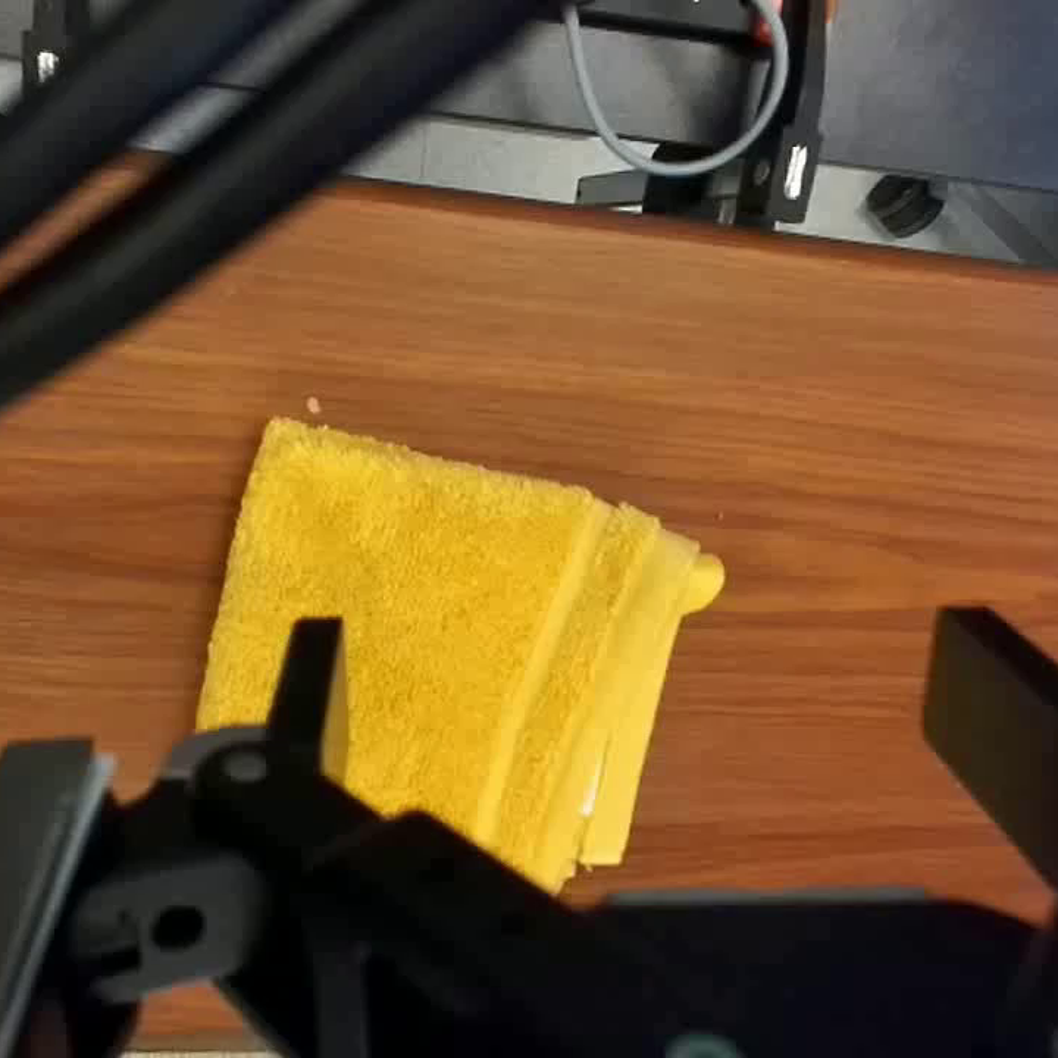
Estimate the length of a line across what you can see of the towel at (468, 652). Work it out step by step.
Actual size: about 18.0 cm
Endpoints: (227, 563), (654, 721)
Size in pixels = sqrt((654 - 227)^2 + (721 - 563)^2) = 455 px
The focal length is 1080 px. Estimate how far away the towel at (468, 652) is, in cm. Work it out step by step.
Distance from the camera = focal length * actual size / size in pixels = 1080 * 18.0 / 455 = 42.7 cm
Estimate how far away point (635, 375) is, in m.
0.414
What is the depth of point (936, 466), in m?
0.450
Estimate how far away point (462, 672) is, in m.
0.412
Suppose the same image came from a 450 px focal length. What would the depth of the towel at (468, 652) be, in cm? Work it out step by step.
Distance from the camera = focal length * actual size / size in pixels = 450 * 18.0 / 455 = 17.8 cm
